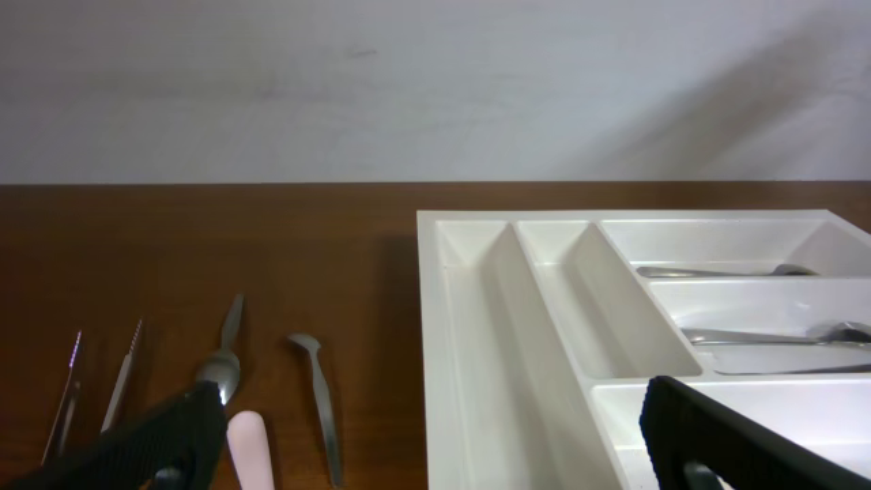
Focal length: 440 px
Does a forward translation of 3 in leave the gripper's fingertips short of the point level with the spoon @ column 219, row 369?
Options: Yes | No
Yes
Based on this photo, does the end effector appear left of the thin metal utensil @ column 301, row 339?
Options: Yes | No
No
The spoon @ column 219, row 369: move left or right to align with the gripper?
Options: left | right
right
